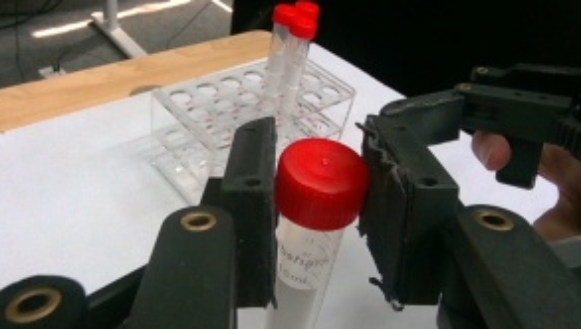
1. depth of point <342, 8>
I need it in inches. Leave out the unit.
51.4
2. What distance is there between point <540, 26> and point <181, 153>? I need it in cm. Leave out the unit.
83.4
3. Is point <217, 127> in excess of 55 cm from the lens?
Nope.
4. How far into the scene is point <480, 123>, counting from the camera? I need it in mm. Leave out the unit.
199
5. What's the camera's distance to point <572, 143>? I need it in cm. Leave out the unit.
18.3
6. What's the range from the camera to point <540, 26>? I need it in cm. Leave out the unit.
87.6
